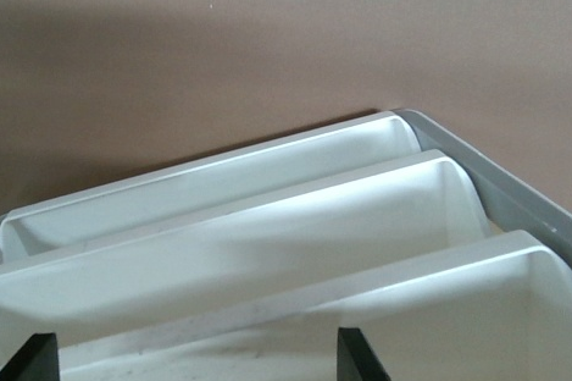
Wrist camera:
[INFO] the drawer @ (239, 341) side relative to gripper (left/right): Right.
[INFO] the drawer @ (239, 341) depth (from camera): 7 in.
